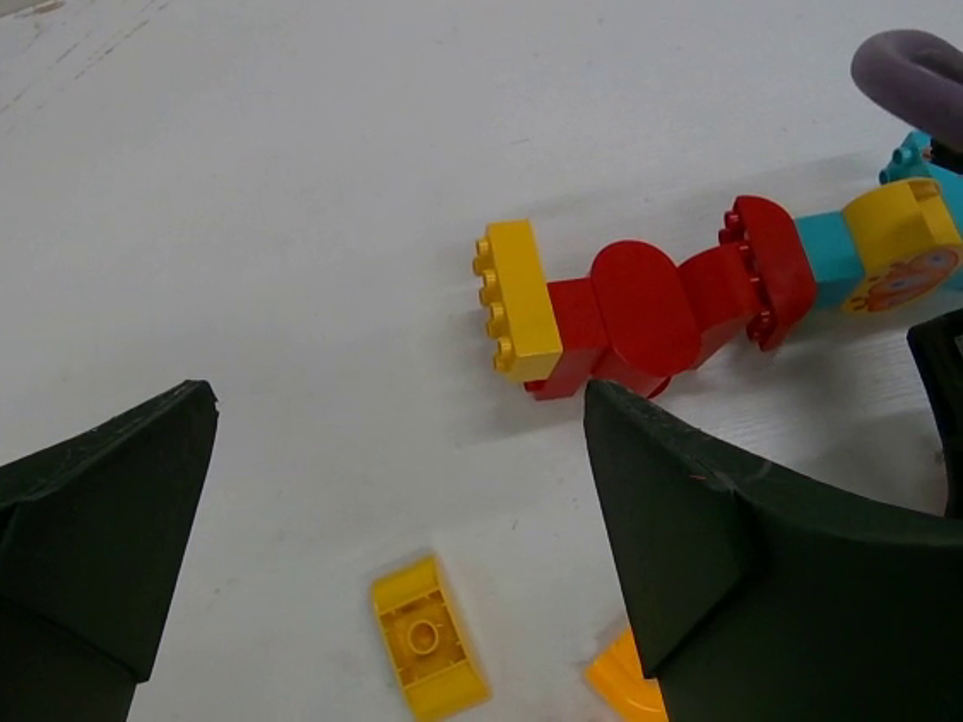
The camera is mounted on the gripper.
Prompt: If a wiper moved rightward across the whole photo, which would it pass later, the yellow lego @ (433, 657) or the red sloped lego @ (645, 310)? Return JSON.
Response: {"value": "the red sloped lego"}

Prompt: Starting your eye at the red sloped lego @ (645, 310) in the image and moving it to the yellow lego @ (433, 657), does your gaze move left or right? Return JSON.
Response: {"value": "left"}

